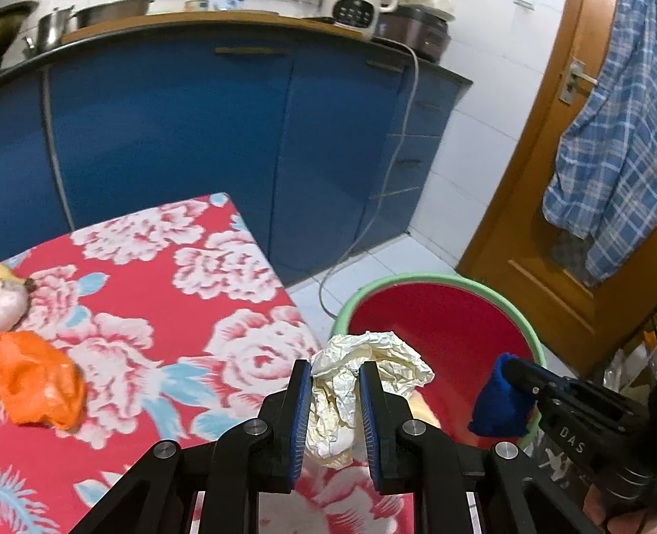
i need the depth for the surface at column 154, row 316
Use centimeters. Approx. 22.4 cm
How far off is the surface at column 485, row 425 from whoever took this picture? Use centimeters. Approx. 20.1 cm
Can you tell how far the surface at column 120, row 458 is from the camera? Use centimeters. Approx. 13.2 cm
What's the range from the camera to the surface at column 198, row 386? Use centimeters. Approx. 18.8 cm
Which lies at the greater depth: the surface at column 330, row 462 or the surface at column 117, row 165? The surface at column 117, row 165
